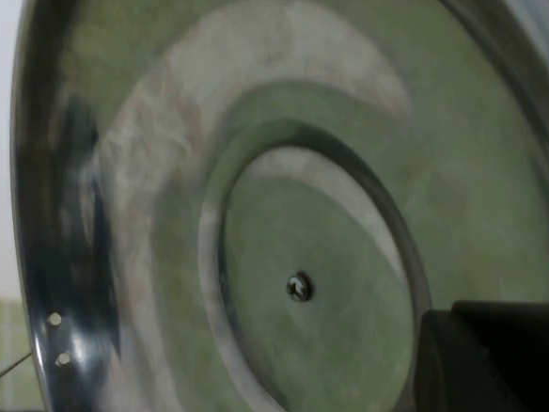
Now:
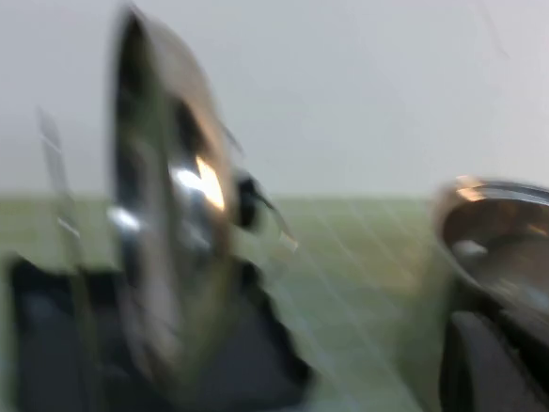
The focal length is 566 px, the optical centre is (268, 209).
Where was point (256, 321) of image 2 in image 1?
out of view
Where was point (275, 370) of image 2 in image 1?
out of view
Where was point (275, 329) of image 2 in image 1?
out of view
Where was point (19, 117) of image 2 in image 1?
out of view
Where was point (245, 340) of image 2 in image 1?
out of view
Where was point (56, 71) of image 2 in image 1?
out of view
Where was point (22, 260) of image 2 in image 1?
out of view
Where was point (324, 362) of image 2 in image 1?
out of view
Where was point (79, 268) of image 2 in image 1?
out of view
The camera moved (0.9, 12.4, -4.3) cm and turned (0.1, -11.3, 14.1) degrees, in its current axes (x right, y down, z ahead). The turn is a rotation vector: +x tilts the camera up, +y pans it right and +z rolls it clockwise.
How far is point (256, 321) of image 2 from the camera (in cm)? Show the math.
Same point in image 1: out of view, so can't triangulate
Depth ≈ 52.0 cm
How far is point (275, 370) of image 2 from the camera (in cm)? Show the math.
Same point in image 1: out of view, so can't triangulate
Depth ≈ 47.2 cm
